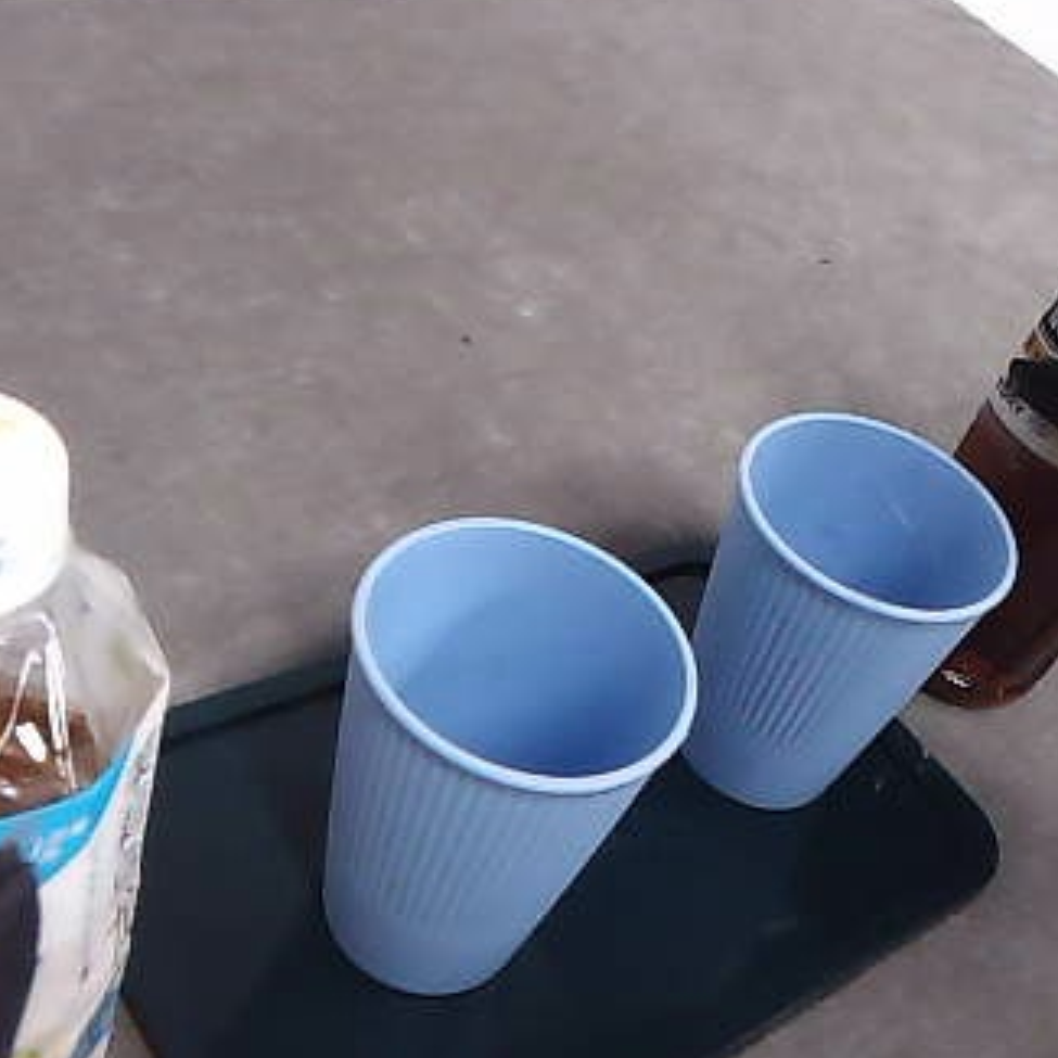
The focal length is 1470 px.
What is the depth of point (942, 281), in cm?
78.0
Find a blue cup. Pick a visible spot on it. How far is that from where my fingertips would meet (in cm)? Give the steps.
Where the fingertips would meet: at (599, 880), depth: about 12.3 cm
Blue cup: at (864, 555), depth: about 46.7 cm
Ahead = object depth - fingertip depth = 46.7 - 12.3 = 34.4 cm
Right of the fingertips: about 8.6 cm
Down from the fingertips: about -2.0 cm
Total distance = sqrt(ahead^2 + right^2 + down^2) = sqrt(34.4^2 + 8.6^2 + (-2.0)^2) = 35.5 cm
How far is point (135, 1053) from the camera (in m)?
0.36
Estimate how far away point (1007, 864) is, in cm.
49.4
